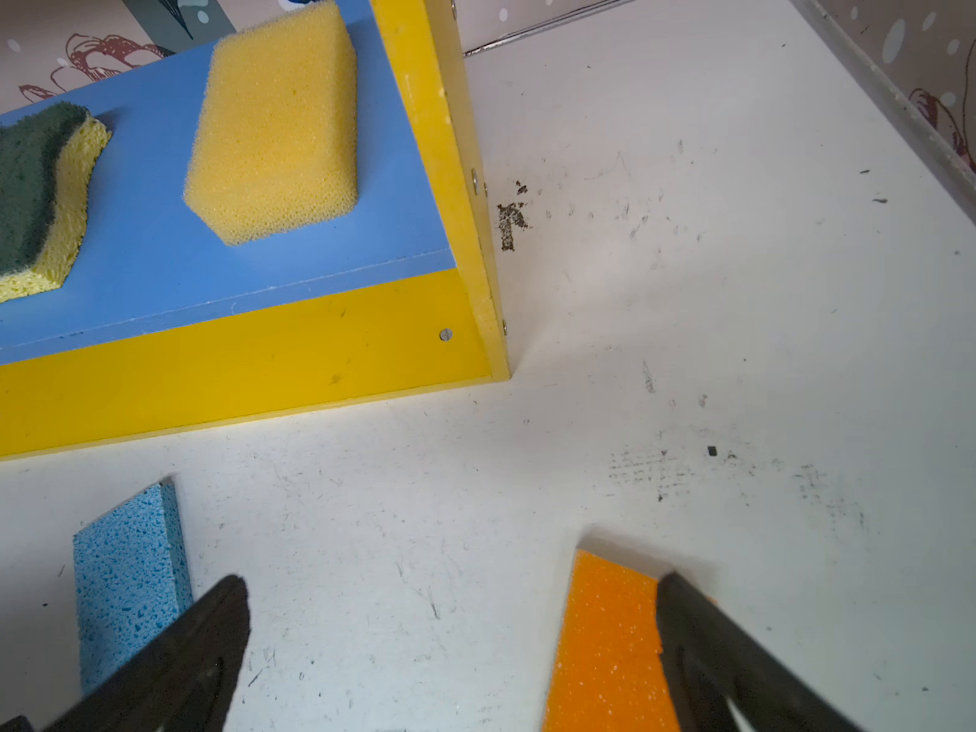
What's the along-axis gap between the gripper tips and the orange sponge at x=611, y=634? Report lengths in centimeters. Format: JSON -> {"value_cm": 6.8}
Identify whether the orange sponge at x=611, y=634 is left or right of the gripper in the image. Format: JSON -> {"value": "right"}
